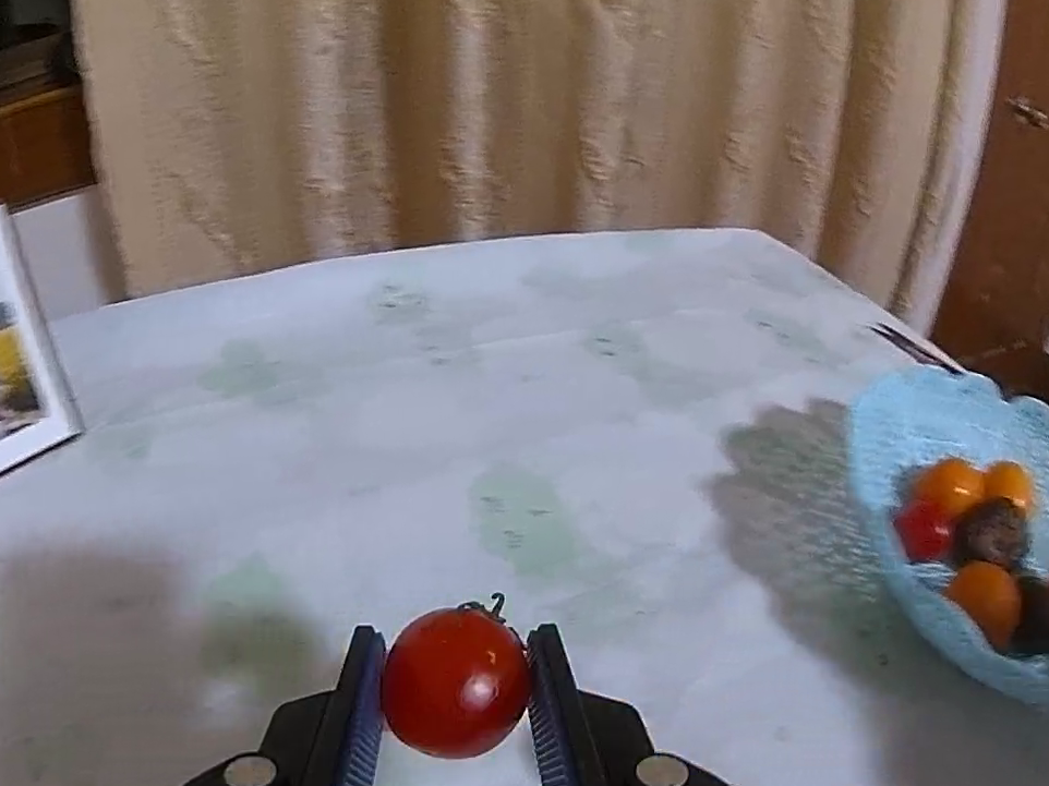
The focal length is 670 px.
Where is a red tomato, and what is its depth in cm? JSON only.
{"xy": [459, 667], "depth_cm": 10.5}
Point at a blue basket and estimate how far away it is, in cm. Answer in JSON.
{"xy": [913, 416], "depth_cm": 29.4}
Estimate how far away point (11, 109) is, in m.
0.494
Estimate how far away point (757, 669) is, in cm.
22.9
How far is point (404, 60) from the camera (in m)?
0.590
